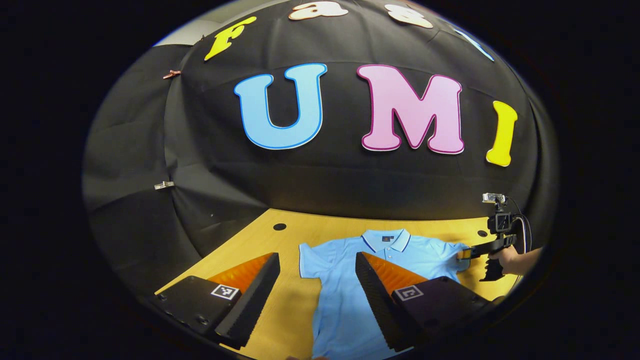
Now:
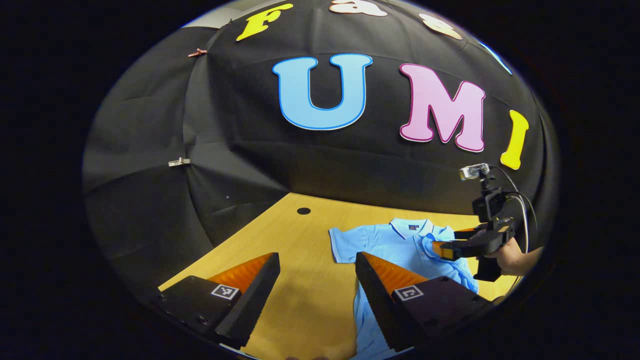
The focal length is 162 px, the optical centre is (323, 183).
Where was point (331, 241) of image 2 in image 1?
[300, 256]
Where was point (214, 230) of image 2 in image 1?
[202, 245]
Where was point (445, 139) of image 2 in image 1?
[415, 144]
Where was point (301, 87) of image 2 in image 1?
[260, 106]
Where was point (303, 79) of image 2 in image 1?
[261, 98]
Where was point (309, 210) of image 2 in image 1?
[285, 225]
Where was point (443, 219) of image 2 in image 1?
[426, 227]
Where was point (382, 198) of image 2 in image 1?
[356, 210]
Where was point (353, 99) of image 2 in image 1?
[310, 113]
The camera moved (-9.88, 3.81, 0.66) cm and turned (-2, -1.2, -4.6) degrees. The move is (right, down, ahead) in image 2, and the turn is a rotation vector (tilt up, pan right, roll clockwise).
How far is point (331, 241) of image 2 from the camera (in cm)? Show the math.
In image 1: (300, 256)
Lens distortion: too large to triangulate
Depth by eye ~ 42.7 cm
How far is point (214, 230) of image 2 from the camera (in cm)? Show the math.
In image 1: (202, 245)
Lens distortion: too large to triangulate
Depth by eye ~ 61.8 cm
